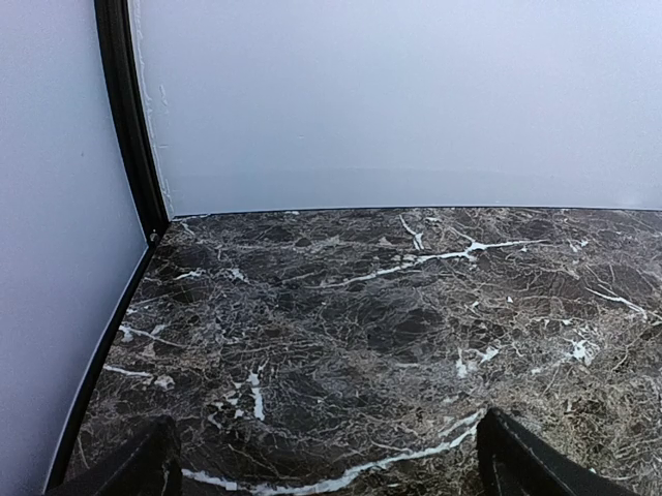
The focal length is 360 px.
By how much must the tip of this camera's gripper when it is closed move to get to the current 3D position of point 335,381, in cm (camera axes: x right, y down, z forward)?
(0.7, 3.8, 14.3)

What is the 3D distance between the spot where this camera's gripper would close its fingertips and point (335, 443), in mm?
124

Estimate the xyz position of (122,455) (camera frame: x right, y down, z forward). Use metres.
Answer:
(-0.048, 0.049, 0.065)

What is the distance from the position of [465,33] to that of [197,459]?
1.571 ft

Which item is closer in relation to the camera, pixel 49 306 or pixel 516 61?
pixel 49 306

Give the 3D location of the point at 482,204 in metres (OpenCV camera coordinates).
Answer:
(0.228, -0.064, 0.468)

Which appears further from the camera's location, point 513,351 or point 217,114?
point 217,114

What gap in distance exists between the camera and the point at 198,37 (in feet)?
1.088

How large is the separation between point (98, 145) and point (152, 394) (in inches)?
10.75

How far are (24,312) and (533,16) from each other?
0.603m

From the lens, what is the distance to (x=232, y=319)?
0.933 feet

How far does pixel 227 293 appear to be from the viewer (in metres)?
0.310

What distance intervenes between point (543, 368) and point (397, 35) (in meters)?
0.361

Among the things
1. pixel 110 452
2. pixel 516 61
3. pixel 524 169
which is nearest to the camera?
pixel 110 452

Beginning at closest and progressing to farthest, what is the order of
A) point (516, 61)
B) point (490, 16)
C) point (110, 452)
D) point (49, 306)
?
point (110, 452) → point (49, 306) → point (490, 16) → point (516, 61)

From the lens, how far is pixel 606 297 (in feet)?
0.939

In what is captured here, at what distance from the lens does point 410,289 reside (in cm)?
31.1

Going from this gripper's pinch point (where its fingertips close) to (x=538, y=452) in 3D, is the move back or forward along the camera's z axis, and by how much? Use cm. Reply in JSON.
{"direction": "back", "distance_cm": 3.0}

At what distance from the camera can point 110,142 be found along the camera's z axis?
353 millimetres

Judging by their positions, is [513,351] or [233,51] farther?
[233,51]

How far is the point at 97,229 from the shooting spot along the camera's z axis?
12.84 inches

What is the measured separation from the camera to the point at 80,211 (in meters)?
0.294

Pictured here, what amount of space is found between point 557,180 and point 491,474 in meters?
0.511

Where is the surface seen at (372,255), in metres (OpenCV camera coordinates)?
(0.050, 0.006, 0.352)

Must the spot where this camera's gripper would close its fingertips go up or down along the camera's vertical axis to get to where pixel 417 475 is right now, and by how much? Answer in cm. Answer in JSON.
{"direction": "down", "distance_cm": 8.0}

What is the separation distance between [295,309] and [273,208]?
202 millimetres

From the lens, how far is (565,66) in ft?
1.155
